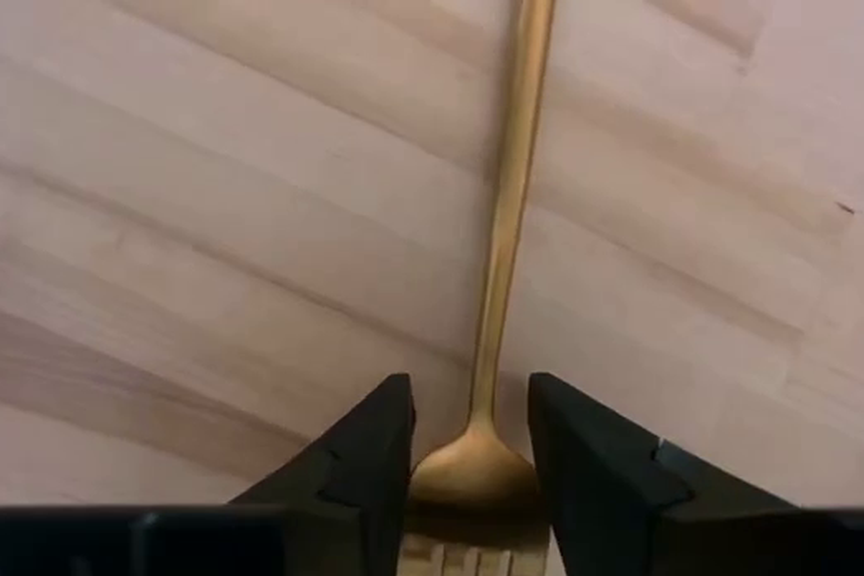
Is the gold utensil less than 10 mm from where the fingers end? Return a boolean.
false
